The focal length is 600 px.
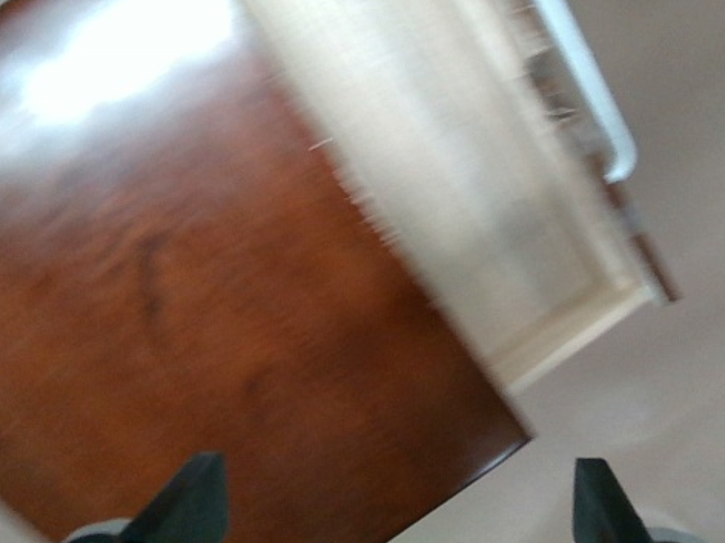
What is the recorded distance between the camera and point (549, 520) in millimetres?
632

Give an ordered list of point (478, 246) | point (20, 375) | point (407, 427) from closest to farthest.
1. point (20, 375)
2. point (407, 427)
3. point (478, 246)

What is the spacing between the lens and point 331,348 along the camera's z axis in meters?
0.335

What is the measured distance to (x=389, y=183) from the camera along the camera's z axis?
0.522m

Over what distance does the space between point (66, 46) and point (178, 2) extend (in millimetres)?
54

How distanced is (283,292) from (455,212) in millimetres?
255

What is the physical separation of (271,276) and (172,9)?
0.441ft

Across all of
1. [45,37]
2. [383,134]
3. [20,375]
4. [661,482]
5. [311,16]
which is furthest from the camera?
[661,482]

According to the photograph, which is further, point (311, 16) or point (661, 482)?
point (661, 482)

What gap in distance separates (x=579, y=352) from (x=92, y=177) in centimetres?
46.8

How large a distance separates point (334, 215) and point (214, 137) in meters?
0.070

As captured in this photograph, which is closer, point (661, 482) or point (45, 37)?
point (45, 37)

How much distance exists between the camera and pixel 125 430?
334 mm

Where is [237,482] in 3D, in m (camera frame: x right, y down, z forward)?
(-0.072, 0.123, 0.351)

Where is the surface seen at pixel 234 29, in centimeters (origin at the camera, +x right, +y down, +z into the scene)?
(-6.0, -11.4, 28.7)

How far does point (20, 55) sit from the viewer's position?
0.282 meters

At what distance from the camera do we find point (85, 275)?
31.0 centimetres

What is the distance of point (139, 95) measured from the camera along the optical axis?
0.953 ft

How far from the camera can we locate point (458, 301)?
0.557 meters

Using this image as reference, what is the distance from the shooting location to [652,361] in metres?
0.595

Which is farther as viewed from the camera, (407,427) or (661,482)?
(661,482)

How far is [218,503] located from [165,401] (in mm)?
195

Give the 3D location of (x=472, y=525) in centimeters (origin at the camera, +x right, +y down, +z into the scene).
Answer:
(11.8, 27.2, 62.3)
